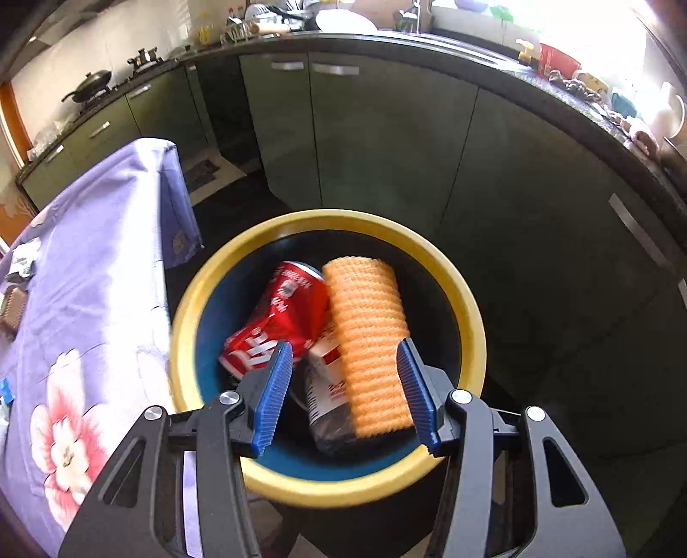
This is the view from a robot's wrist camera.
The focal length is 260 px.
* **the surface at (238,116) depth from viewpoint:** 884 mm
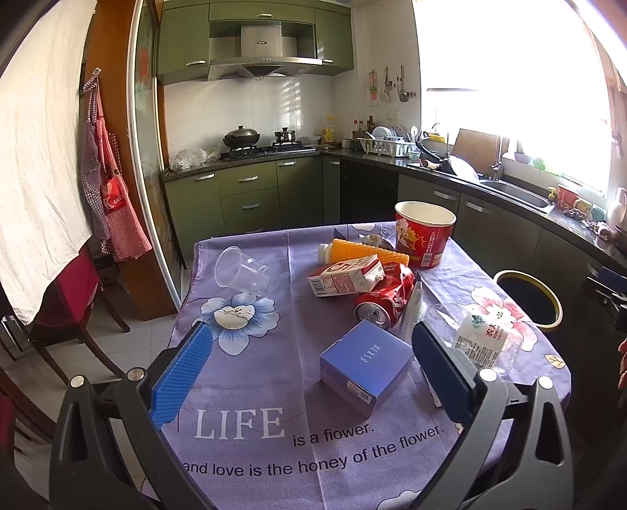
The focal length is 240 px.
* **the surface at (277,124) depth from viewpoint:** 2090 mm
